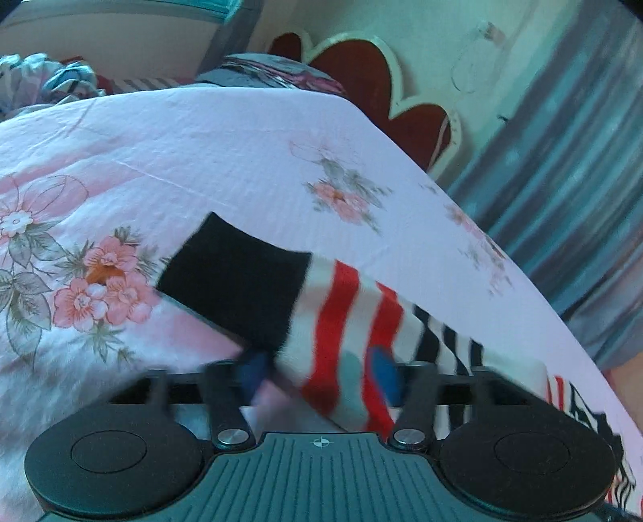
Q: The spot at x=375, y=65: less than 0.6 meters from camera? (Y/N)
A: N
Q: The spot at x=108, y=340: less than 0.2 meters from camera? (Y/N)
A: Y
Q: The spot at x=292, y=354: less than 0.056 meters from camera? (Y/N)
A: N
